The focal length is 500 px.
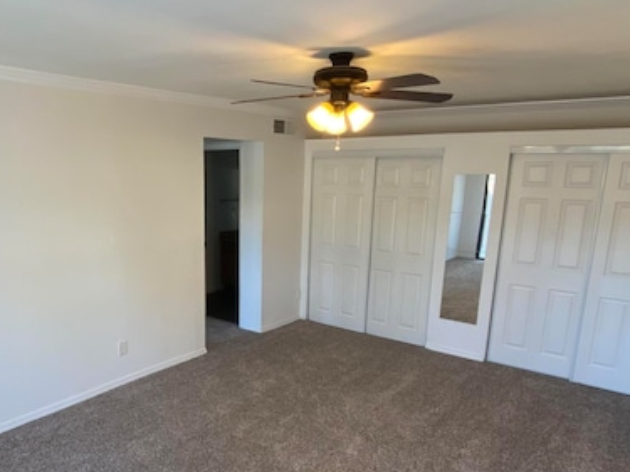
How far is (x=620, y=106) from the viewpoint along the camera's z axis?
14.7 ft

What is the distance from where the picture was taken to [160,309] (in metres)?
4.21

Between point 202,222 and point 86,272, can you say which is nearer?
point 86,272

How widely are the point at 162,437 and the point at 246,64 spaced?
2.43 meters

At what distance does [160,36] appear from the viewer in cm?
240

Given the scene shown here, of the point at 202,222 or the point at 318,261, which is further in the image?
the point at 318,261

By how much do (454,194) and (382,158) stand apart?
86 centimetres

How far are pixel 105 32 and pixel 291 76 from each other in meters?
1.38

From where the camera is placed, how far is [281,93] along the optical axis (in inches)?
170

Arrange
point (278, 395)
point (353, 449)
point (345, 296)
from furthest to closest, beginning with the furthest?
point (345, 296), point (278, 395), point (353, 449)

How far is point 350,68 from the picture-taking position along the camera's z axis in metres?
2.76

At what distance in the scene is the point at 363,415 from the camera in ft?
12.1

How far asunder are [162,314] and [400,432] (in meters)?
2.19

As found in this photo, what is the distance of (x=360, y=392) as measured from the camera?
4082mm

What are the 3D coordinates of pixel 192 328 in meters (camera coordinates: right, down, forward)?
(-1.16, 0.88, 4.55)

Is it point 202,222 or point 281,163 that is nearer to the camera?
point 202,222

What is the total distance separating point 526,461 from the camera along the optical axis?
3235 mm

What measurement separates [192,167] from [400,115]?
2.23m

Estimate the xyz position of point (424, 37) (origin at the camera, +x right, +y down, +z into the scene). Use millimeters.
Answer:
(475, -886, 2489)

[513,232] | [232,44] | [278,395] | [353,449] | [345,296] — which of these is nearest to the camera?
[232,44]

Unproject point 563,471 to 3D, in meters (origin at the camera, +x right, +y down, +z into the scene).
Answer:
(1.50, 1.45, 3.16)

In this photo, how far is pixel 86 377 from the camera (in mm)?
3643

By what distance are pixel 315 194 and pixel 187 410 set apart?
303cm
